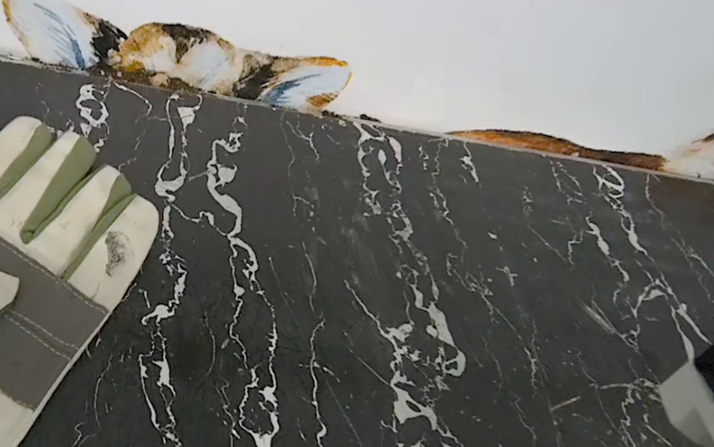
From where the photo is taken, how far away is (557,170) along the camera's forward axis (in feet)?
2.007

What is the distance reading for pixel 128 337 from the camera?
33.8cm

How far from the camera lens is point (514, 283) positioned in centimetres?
50.7

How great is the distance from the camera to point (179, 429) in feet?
1.055

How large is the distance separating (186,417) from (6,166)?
198 mm

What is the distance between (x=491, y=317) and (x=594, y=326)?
82 millimetres

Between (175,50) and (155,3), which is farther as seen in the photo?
(175,50)

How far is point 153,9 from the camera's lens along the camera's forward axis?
1.514 ft

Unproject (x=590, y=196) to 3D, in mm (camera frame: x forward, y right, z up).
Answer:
(608, 177, 19)

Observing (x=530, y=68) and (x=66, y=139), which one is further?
(x=530, y=68)

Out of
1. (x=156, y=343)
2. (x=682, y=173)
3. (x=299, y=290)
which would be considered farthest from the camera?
(x=682, y=173)

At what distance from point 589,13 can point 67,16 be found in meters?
0.399

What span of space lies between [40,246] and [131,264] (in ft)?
0.192

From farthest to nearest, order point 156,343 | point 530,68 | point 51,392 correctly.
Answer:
point 530,68
point 156,343
point 51,392

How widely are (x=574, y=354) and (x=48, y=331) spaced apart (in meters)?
0.359

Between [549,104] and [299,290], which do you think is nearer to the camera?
[299,290]

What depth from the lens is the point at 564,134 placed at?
0.651 metres

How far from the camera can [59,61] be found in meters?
0.469

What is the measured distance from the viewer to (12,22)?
0.433 metres

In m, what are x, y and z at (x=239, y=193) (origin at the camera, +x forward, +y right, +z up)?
(0.445, -0.086, 0.022)

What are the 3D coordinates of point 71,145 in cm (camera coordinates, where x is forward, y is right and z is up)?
(38.7, -19.3, 5.3)

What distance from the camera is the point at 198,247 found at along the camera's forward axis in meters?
0.400

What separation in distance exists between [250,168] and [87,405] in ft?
0.717
